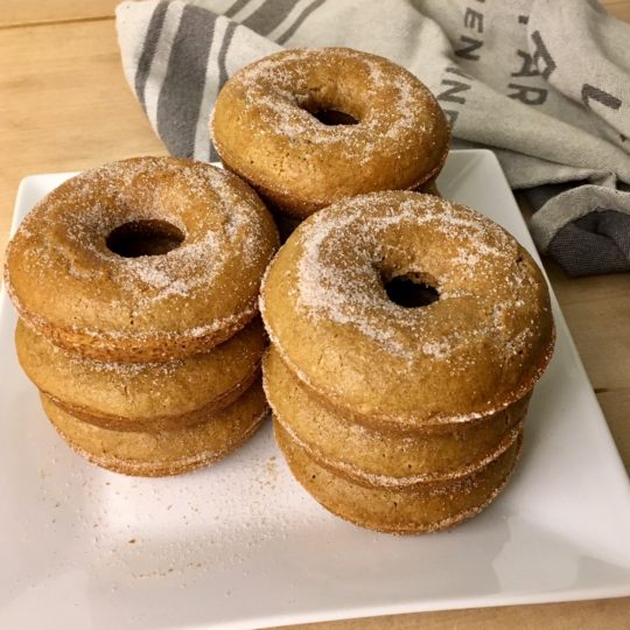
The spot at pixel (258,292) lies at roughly 37 centimetres from the camera.
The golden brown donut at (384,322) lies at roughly 34 centimetres from the camera.
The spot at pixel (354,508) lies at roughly 37 centimetres from the camera.
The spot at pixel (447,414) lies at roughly 33 centimetres from the camera.
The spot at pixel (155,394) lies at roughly 36 centimetres from the camera.
